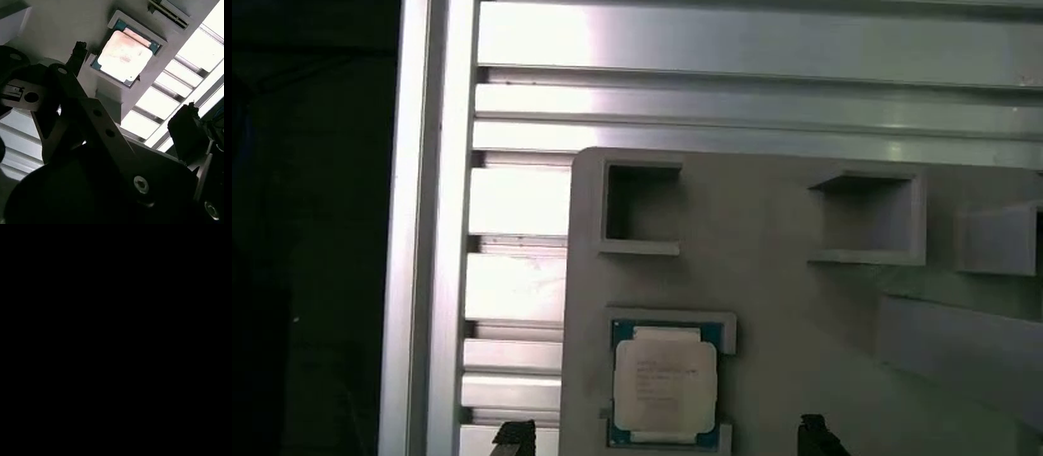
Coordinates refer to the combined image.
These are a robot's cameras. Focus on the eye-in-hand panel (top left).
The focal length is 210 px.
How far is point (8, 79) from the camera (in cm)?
8.7
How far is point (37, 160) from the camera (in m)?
0.314
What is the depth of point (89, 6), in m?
0.190
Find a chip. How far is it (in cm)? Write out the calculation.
Pixel: (122, 56)
Opposite edges: (104, 47), (141, 70)
Span in pixels = √((141 - 104)² + (70 - 47)²) = 44 px
Actual span ≈ 4.3 cm
Distance from the camera = focal length × actual span / span in pixels = 210 × 4.3 / 44 = 20.5 cm
